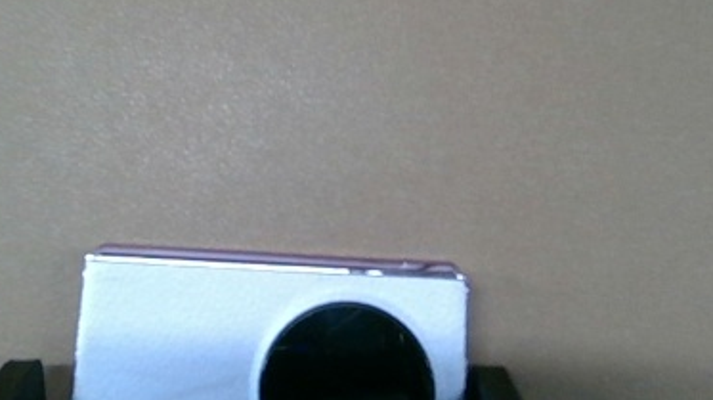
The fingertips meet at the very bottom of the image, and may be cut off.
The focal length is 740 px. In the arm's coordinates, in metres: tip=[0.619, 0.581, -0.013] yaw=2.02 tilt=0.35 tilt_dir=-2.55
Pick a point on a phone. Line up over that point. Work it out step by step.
Phone: pixel (194, 383)
Going straight down, the gripper lands at: (263, 385)
Error right in the picture ≈ -0.011 m
Error up in the picture ≈ 0.003 m
Picture right, in the arm's axes = (cos(yaw), sin(yaw)) = (cos(2.02), sin(2.02)) = (-0.434, 0.901)
Picture up, in the arm's axes = (-sin(yaw), cos(yaw)) = (-0.901, -0.434)
Move = error right × picture right + error up × picture up = -0.011 × (-0.434, 0.901) + 0.003 × (-0.901, -0.434) = (0.002, -0.011) m
Target = tip + move = (0.619, 0.581) + (0.002, -0.011) = (0.621, 0.570) m
Length of the move = √(0.002² + (-0.011)²) = 0.011 m
Lined up before the move (within 0.02 m)? 0.011 < 0.02, so yes
